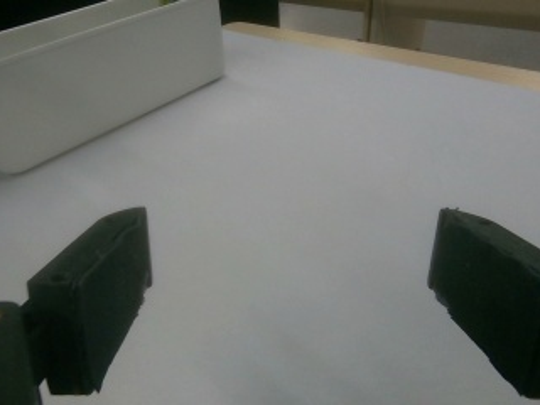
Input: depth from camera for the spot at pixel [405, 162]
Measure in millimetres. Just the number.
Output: 283
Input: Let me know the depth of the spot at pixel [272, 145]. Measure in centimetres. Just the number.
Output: 31.7
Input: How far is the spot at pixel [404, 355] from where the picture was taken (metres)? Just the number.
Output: 0.174
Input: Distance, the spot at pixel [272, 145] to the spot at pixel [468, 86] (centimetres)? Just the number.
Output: 20.8
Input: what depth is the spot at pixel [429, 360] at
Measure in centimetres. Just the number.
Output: 17.1
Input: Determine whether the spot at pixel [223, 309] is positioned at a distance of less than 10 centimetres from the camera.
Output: No.
